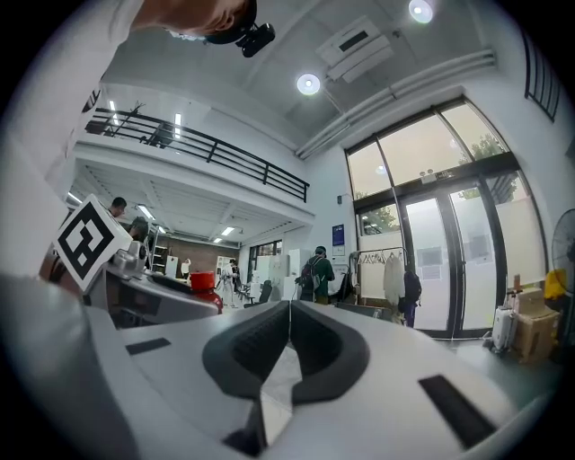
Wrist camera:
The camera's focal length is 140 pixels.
Which is closer to the camera if you compare the spot at (202, 258) and the spot at (363, 284)? -> spot at (363, 284)
Work out whether the spot at (375, 154) or the spot at (220, 242) is the more distant one. -> spot at (220, 242)
Depth estimate for the spot at (341, 132), please. Use meters. Number only. -> 3.07
How far does the spot at (379, 121) lie from the point of view of this shot? Use meters. Number only. -> 2.44
What's the spatial distance between the spot at (363, 284) and the spot at (202, 258)? Use meters. Number only. -> 6.27
How far off is the spot at (314, 190) from whoever took this picture? Use meters. Number only. -> 3.72
Distance, the spot at (314, 190) to the spot at (375, 154)? Use meters. Number only. -> 1.83
